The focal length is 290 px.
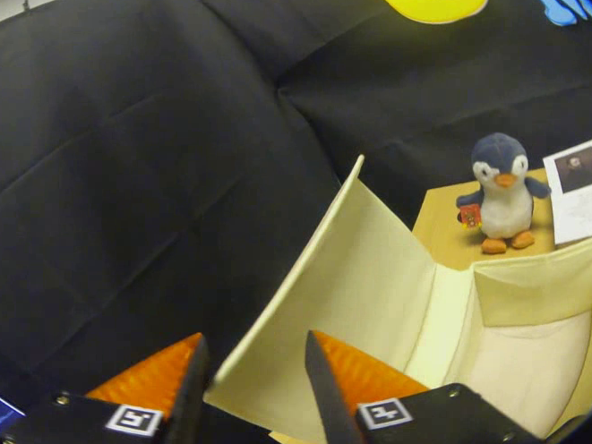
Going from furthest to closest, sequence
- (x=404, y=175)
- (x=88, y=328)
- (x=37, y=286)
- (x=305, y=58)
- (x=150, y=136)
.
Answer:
1. (x=404, y=175)
2. (x=305, y=58)
3. (x=150, y=136)
4. (x=88, y=328)
5. (x=37, y=286)

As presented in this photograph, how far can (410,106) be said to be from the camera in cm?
73.9

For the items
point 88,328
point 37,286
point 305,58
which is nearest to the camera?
point 37,286

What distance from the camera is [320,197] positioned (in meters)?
0.983

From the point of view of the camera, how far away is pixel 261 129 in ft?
2.835

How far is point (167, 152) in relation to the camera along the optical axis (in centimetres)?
68.5

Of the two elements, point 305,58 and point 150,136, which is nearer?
point 150,136

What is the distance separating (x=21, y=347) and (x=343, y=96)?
47.44 inches

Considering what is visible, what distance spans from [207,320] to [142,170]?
1.605ft

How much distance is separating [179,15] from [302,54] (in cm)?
44.2

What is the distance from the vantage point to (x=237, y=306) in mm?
797

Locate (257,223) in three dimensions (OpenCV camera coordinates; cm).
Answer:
(-11.2, 0.4, 85.3)

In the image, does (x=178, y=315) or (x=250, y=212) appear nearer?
(x=178, y=315)

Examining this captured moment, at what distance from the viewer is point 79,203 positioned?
53.3 cm

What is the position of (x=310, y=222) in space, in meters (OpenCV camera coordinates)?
(0.048, 0.002, 0.960)

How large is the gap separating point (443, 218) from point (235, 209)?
564 millimetres

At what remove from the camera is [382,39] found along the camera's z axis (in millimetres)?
627

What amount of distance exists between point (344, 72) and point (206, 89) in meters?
0.415

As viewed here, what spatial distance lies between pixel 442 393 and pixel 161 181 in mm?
738

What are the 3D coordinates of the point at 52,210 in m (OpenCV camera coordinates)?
(-0.536, -0.029, 0.489)

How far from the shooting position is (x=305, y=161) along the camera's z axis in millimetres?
957

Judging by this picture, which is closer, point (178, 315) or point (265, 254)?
point (178, 315)

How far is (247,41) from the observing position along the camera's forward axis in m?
0.839
